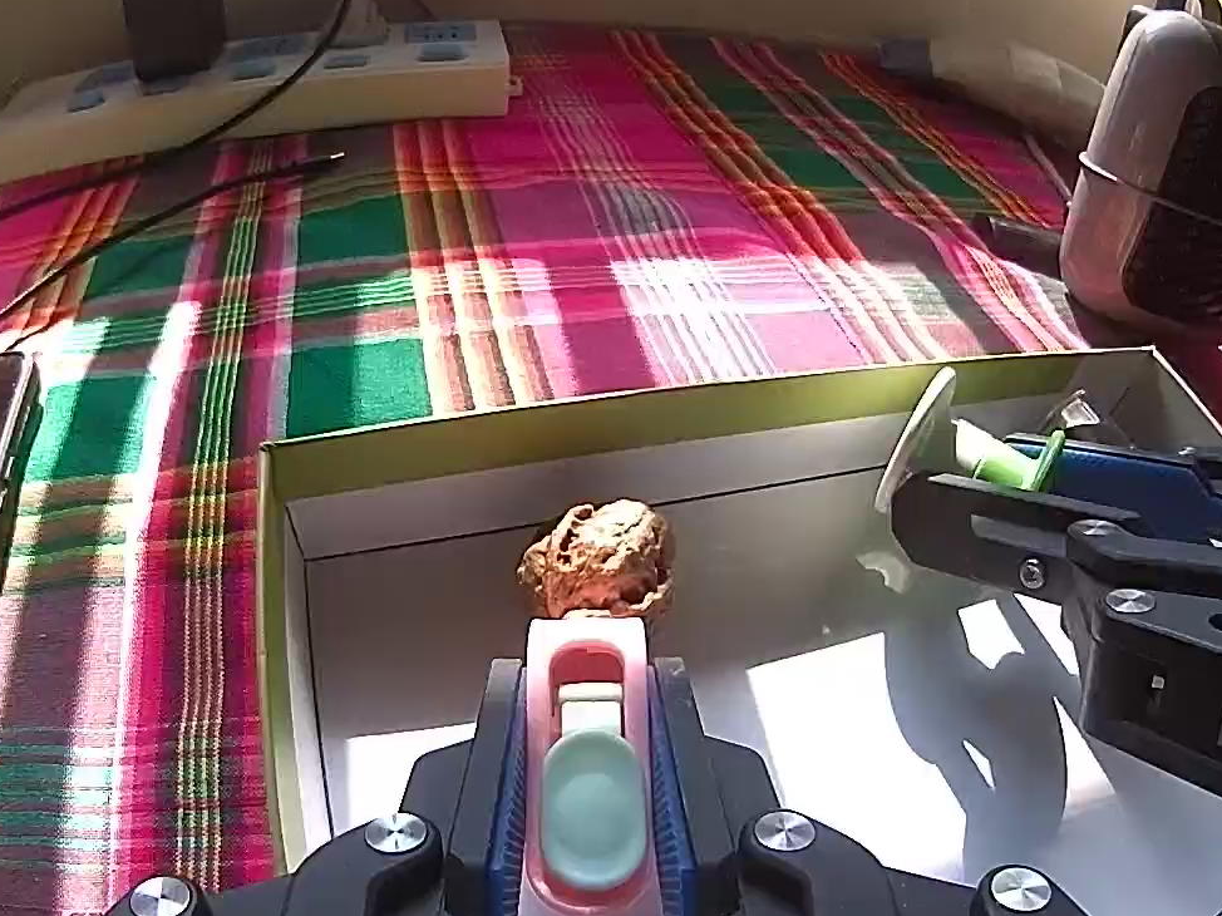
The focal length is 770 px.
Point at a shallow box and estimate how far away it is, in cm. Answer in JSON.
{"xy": [591, 415], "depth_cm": 14.9}
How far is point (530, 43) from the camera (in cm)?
38.6
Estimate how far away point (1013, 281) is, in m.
0.266
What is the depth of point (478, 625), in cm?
15.1
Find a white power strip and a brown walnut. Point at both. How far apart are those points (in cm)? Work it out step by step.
White power strip: at (403, 82), depth ≈ 29.0 cm
Brown walnut: at (599, 560), depth ≈ 13.3 cm
Difference across the image ≈ 20.0 cm
Depth difference = 29.0 - 13.3 = 15.7 cm
Straight-line distance = √(difference across the image² + depth difference²) = √(20.0² + 15.7²) = 25.4 cm
